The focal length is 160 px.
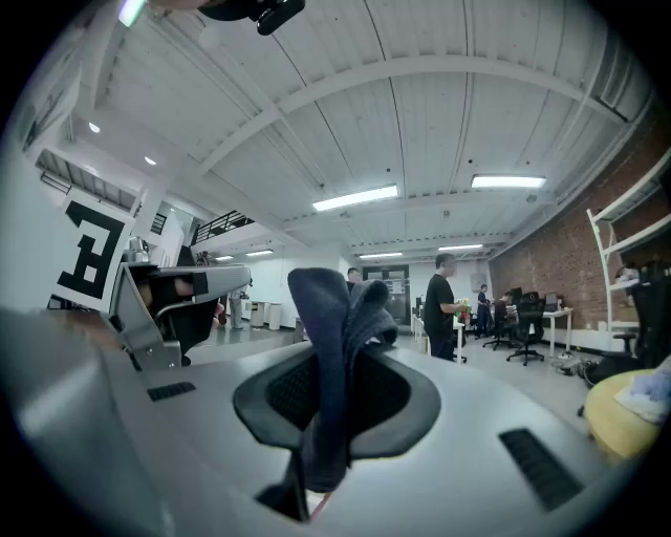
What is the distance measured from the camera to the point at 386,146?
1599 mm

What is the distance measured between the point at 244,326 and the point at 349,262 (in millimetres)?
3642

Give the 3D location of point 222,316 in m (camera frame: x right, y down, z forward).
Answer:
(-3.167, 1.403, 3.560)

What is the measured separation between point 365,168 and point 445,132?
3.637 ft

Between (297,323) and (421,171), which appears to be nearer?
(421,171)

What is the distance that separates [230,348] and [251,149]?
9.792ft

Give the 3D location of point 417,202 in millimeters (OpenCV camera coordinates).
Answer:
(1310, -1037, 2404)

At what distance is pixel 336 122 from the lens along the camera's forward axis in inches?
53.05

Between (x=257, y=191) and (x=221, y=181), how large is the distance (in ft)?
2.079

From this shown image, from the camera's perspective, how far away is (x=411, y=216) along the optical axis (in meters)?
3.108

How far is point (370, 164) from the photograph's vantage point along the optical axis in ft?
6.221

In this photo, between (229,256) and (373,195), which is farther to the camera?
(229,256)

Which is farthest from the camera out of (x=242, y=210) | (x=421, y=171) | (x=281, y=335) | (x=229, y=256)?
(x=229, y=256)

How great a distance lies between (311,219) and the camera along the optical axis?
316.4cm

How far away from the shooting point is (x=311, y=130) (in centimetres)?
144.3

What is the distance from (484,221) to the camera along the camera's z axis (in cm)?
286.9

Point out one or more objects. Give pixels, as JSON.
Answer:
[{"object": "dark blue cloth", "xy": [332, 357]}]

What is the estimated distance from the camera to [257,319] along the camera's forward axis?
4145mm
